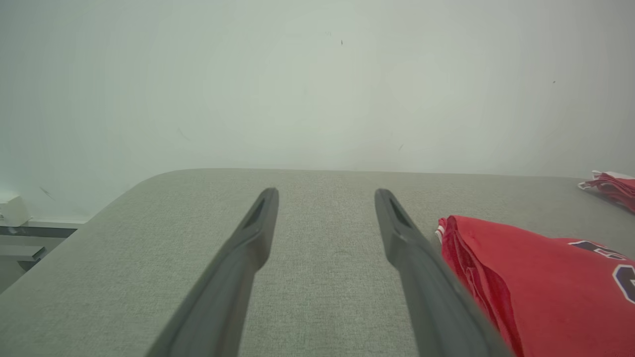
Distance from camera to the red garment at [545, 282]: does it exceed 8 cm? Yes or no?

yes

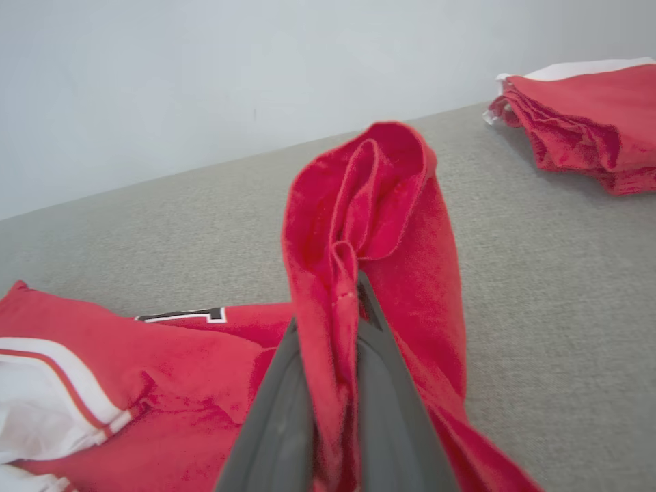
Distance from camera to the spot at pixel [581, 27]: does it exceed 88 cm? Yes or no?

no

